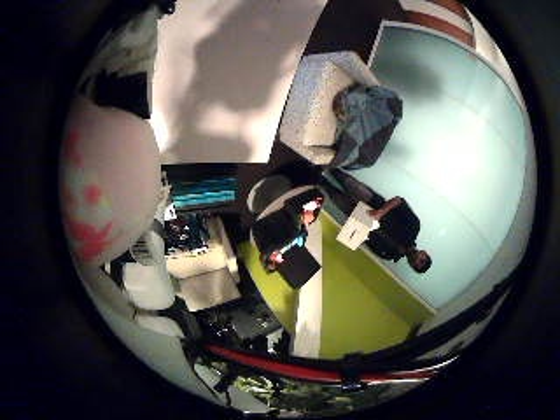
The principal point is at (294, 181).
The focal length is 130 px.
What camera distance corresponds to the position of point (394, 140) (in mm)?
1348

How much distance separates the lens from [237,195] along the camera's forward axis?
1.351m

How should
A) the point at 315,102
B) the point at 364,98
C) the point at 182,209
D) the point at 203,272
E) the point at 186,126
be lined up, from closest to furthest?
the point at 186,126 → the point at 182,209 → the point at 315,102 → the point at 364,98 → the point at 203,272

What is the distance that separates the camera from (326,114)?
2.983ft

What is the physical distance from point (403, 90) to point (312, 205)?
6.085 feet

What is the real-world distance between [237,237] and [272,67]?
6.615 ft

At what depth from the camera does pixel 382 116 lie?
3.062 ft

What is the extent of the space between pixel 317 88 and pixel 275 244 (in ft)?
3.535

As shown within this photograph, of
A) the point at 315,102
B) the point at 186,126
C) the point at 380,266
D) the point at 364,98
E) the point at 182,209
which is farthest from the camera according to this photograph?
the point at 380,266

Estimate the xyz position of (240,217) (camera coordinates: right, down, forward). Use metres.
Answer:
(-0.729, 0.520, 1.560)

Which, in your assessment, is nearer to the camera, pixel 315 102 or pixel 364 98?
pixel 315 102

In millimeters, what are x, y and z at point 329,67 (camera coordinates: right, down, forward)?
(216, -730, 693)

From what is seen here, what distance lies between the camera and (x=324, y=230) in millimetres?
2081

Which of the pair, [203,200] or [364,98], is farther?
[364,98]

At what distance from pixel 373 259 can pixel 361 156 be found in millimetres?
1497

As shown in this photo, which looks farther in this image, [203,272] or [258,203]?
[258,203]

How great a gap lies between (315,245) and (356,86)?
1.876 m

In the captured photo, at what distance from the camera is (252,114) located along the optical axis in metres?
0.326

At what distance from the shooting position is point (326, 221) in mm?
2089

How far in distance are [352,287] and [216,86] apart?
7.762 feet

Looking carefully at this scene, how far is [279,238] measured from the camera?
869 millimetres

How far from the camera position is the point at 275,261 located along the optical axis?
3.109 feet

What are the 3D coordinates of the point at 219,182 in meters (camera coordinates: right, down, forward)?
(-0.269, 0.019, 0.412)
